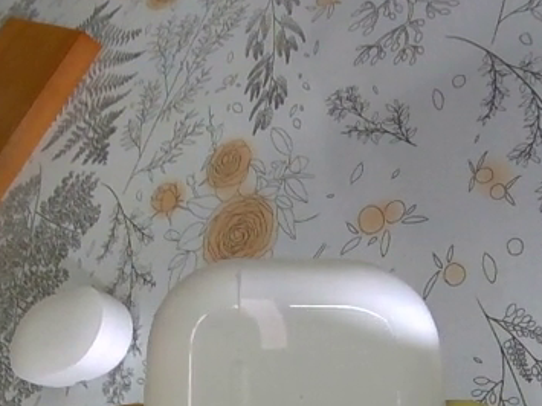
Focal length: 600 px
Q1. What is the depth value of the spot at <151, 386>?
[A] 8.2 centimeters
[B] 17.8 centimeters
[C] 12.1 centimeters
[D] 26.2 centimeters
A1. [A] 8.2 centimeters

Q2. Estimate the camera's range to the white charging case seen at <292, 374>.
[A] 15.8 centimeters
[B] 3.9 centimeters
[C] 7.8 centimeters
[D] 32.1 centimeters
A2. [C] 7.8 centimeters

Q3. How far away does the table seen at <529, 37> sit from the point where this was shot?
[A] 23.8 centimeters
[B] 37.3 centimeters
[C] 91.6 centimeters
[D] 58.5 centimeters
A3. [A] 23.8 centimeters

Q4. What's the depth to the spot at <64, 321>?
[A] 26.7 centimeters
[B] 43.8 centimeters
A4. [A] 26.7 centimeters

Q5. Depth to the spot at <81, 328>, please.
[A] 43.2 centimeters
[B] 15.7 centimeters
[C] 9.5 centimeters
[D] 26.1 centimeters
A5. [D] 26.1 centimeters

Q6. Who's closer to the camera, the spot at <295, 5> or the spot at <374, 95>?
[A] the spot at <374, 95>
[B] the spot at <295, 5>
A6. [A] the spot at <374, 95>

